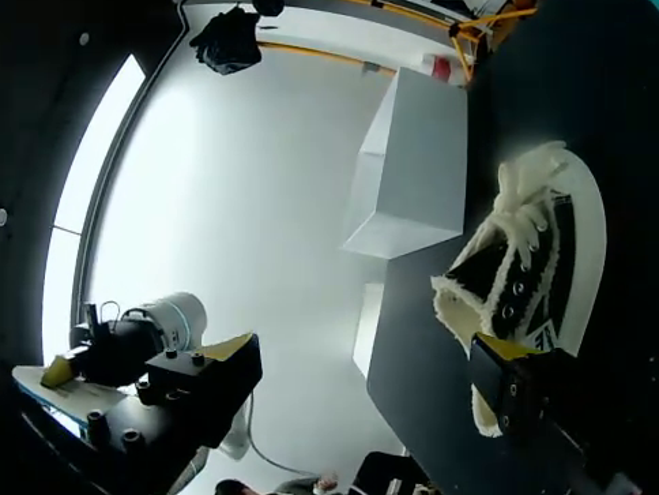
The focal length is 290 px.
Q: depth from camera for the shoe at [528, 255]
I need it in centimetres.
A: ~16.0 centimetres
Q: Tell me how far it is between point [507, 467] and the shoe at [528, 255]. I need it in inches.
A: ~8.5 inches
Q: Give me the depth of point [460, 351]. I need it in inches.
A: ~13.2 inches
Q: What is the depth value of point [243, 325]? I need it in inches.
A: ~60.8 inches
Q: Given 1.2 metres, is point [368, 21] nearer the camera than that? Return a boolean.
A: false
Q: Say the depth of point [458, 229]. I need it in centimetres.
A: ~39.9 centimetres
